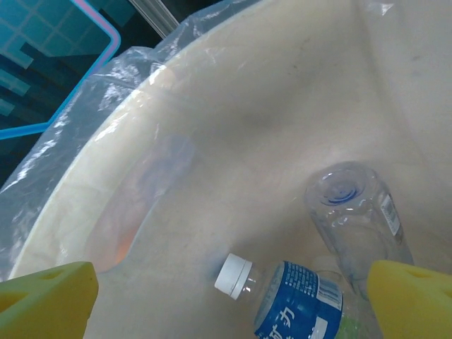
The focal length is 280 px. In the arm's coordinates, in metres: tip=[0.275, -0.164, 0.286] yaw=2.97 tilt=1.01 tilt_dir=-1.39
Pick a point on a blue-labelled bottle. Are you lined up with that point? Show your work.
Blue-labelled bottle: pixel (300, 305)
Where the gripper would land, going straight down: (321, 292)
Offset right in the picture ≈ -0.013 m
Offset up in the picture ≈ -0.008 m
Picture right, in the arm's axes = (cos(yaw), sin(yaw)) = (cos(2.97), sin(2.97)) = (-0.985, 0.171)
Picture up, in the arm's axes = (-sin(yaw), cos(yaw)) = (-0.171, -0.985)
Move = offset right × picture right + offset up × picture up = -0.013 × (-0.985, 0.171) + (-0.008) × (-0.171, -0.985) = (0.014, 0.006) m
New position = tip + move = (0.275, -0.164) + (0.014, 0.006) = (0.289, -0.158) m
Distance to move = √(0.014² + 0.006²) = 0.015 m
Lined up (within 0.02 m)? 0.015 < 0.02, so yes
